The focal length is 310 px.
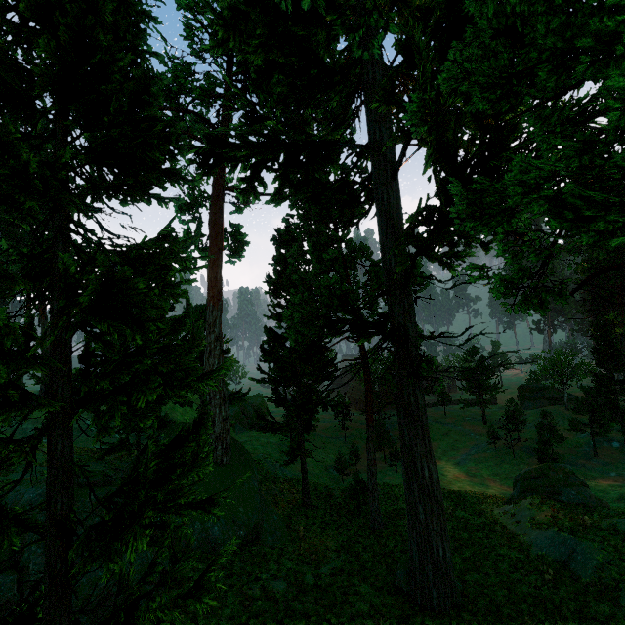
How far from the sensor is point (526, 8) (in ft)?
17.8

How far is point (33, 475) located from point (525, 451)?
51.9 metres

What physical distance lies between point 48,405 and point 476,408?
73060mm

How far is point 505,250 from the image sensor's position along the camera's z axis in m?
6.50

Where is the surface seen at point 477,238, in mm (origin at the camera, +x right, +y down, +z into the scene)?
(7142, -3200, 13562)

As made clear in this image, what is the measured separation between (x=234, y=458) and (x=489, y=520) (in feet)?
64.8

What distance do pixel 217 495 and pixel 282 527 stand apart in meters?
20.1

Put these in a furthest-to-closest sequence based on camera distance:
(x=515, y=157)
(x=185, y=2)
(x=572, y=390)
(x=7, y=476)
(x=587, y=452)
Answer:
(x=572, y=390)
(x=587, y=452)
(x=185, y=2)
(x=7, y=476)
(x=515, y=157)

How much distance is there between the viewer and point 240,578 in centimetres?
1416

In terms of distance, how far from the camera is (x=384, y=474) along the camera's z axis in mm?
39125

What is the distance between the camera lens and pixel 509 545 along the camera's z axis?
61.6 ft

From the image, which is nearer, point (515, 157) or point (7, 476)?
point (515, 157)

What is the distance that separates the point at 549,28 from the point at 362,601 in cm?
1997

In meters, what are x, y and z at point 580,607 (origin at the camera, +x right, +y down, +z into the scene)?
(10.94, 12.06, 12.76)

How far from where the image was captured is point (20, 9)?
15.1 ft

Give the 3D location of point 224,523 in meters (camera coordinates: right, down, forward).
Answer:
(-5.09, 12.18, 18.00)

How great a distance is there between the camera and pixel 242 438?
4625 cm

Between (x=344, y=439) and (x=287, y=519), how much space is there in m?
31.7

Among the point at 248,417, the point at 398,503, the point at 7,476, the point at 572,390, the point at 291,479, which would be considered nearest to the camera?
the point at 7,476

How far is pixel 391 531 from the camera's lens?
21969mm

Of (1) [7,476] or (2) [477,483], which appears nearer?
(1) [7,476]

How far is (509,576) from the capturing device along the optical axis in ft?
51.1

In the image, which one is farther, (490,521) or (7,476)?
(490,521)
